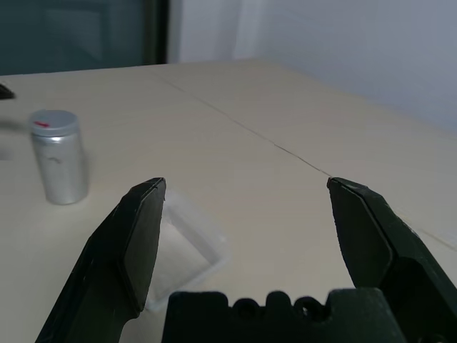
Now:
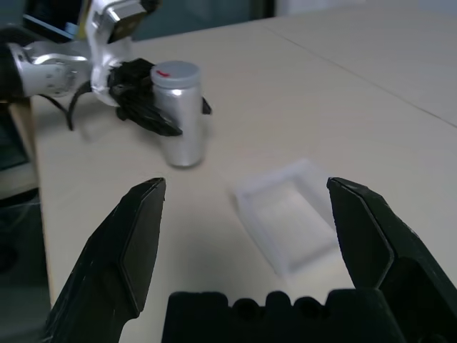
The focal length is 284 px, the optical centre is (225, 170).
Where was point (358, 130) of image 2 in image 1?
[229, 166]
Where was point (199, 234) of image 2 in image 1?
hidden
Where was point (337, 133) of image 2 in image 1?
[211, 169]
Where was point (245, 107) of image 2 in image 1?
[128, 147]
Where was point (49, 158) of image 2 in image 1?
out of view
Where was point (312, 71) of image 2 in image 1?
[193, 114]
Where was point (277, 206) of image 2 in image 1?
hidden
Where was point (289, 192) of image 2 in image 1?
[165, 226]
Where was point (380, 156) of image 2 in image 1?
[245, 188]
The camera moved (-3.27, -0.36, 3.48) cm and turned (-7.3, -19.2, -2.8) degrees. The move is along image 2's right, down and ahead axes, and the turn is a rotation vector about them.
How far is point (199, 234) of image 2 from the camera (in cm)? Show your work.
Same point in image 1: hidden, so can't triangulate
Depth ≈ 30.8 cm
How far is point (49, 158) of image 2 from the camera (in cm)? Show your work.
Same point in image 1: out of view, so can't triangulate
Depth ≈ 40.5 cm
